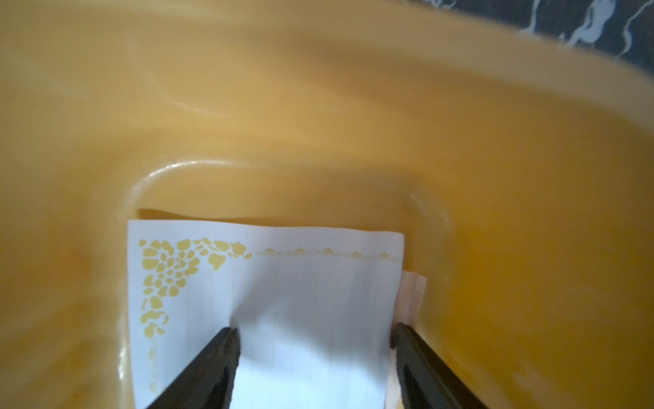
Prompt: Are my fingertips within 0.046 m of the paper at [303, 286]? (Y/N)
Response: Y

